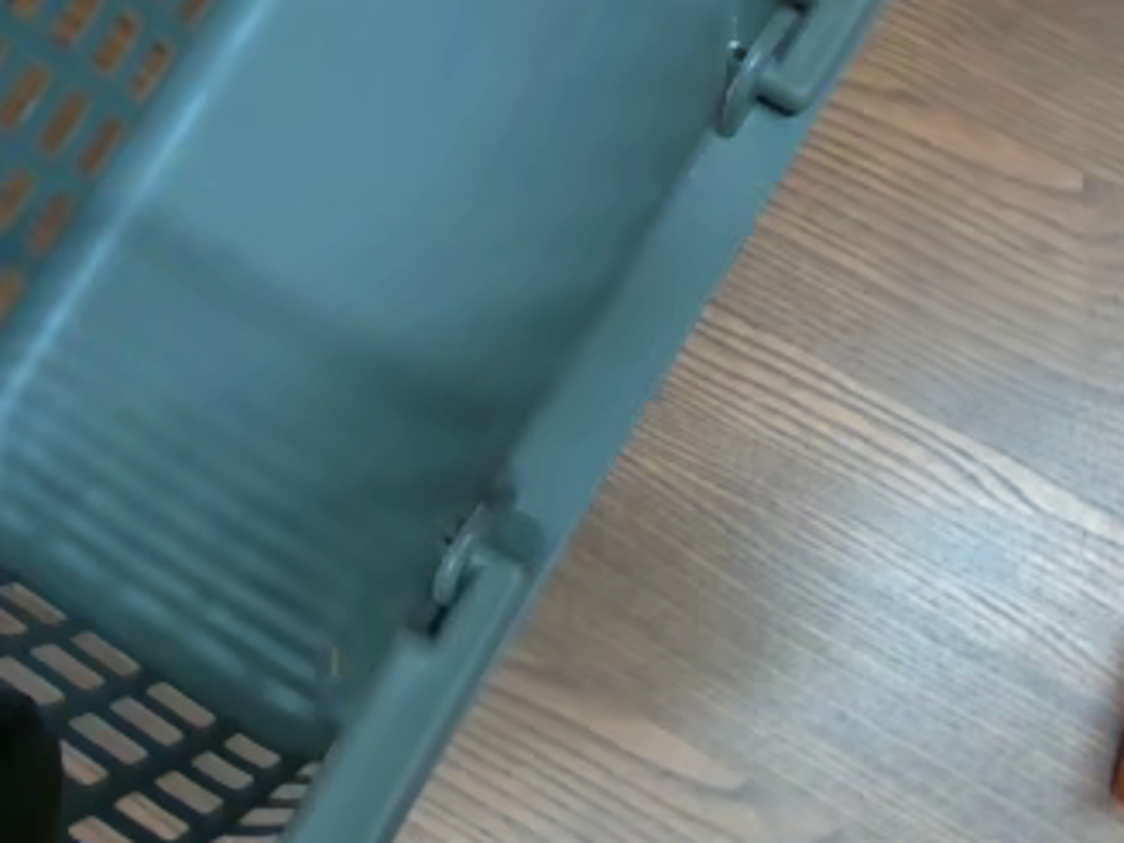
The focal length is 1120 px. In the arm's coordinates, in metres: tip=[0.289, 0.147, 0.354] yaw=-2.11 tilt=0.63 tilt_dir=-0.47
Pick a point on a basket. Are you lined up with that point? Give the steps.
Basket: at (183, 104)
Spot straight below the gripper: (690, 601)
Offset right in the image: about -0.215 m
Offset up in the image: about 0.203 m
Image right, in the arm's axes = (cos(yaw), sin(yaw)) = (cos(-2.11), sin(-2.11)) = (-0.513, -0.858)
Image up, in the arm's axes = (-sin(yaw), cos(yaw)) = (0.858, -0.513)
Move = offset right * image right + offset up * image up = -0.215 * (-0.513, -0.858) + 0.203 * (0.858, -0.513) = (0.284, 0.080) m
New position = tip + move = (0.289, 0.147) + (0.284, 0.080) = (0.573, 0.227) m
Distance to move = sqrt(0.284^2 + 0.080^2) = 0.295 m
Lined up (within 0.02 m)? 0.295 >= 0.02, so no
